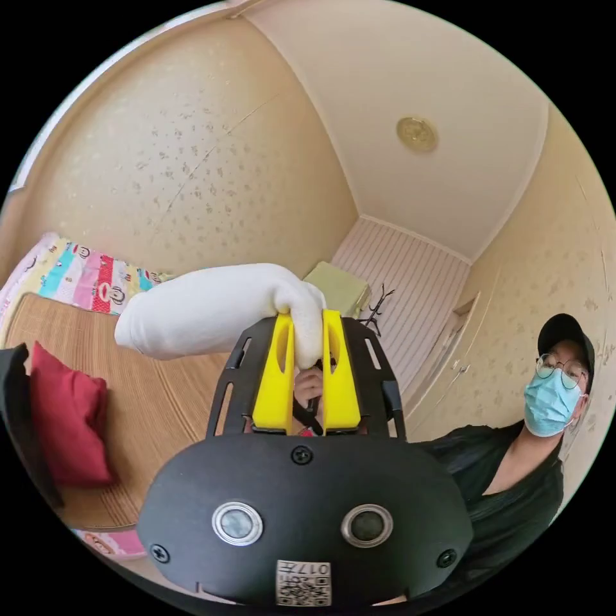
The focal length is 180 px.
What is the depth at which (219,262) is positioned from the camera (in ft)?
5.006

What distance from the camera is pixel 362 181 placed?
2034 mm

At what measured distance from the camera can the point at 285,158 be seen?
1.363 meters

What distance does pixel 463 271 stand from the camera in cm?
221.1

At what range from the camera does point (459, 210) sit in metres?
1.501

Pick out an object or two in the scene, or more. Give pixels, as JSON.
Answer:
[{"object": "person", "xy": [513, 462]}, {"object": "woven bamboo mat", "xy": [147, 398]}, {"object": "red cushion", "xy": [67, 417]}, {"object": "colourful patterned sheet", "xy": [83, 279]}, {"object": "white long sleeve", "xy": [212, 311]}]

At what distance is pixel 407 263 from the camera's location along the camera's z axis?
253.7cm

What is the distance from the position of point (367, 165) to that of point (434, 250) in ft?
5.484

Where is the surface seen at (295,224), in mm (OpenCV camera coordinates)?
(-184, -1053, 1962)

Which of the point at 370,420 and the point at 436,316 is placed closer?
the point at 370,420

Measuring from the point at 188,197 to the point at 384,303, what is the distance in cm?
266.1

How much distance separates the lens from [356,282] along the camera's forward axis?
2.432m

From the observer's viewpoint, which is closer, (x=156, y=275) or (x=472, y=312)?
(x=156, y=275)

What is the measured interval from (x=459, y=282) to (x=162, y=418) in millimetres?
3397

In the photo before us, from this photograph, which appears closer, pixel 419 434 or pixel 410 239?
pixel 419 434

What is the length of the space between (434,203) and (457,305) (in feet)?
4.831

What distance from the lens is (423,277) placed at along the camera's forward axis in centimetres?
243.0

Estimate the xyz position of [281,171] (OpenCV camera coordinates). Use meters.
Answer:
(-0.292, -1.400, 1.430)
